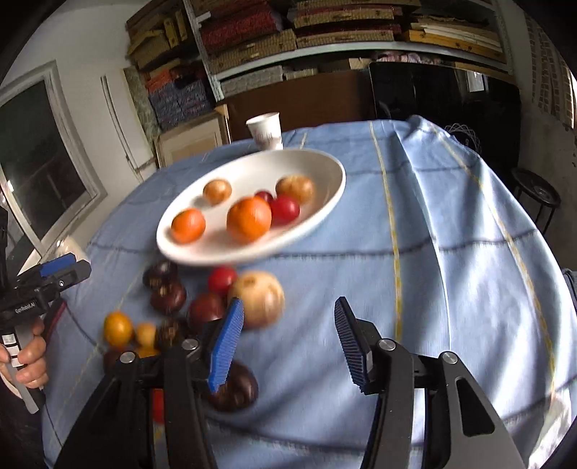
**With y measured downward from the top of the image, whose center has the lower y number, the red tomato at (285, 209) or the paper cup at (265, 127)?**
the paper cup

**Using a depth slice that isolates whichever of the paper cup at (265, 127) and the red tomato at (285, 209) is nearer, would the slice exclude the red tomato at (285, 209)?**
no

